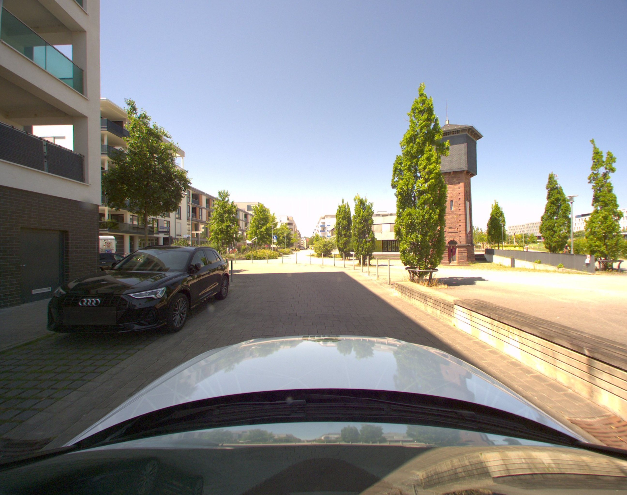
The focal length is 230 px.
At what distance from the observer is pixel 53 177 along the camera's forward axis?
6.83 meters

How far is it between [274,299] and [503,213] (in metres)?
42.7

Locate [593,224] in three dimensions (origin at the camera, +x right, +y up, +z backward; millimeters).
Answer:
(14852, 1159, -12627)

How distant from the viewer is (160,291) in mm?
3983

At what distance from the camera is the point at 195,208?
47965 millimetres

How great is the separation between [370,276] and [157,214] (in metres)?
12.1

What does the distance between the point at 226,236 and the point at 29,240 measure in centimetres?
2348

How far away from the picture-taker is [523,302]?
646cm

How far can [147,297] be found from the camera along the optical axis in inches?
153

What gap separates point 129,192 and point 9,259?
26.4ft

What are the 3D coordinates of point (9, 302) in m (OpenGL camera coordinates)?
(-7.63, -1.39, -5.81)

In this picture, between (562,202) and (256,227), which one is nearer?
(562,202)

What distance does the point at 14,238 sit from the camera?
5901mm

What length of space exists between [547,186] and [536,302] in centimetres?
1820

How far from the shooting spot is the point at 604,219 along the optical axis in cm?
1230

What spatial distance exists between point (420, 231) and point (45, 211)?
11567 millimetres

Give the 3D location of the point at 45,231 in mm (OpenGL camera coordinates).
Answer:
(-7747, 405, -6669)

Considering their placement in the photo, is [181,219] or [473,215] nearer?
[473,215]

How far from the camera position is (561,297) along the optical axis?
7237mm

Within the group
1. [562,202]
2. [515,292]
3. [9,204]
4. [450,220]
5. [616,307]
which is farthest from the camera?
[450,220]

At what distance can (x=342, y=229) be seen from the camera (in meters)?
26.1

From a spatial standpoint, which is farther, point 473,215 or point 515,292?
point 473,215

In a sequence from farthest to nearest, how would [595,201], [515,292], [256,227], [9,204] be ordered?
[256,227]
[595,201]
[515,292]
[9,204]
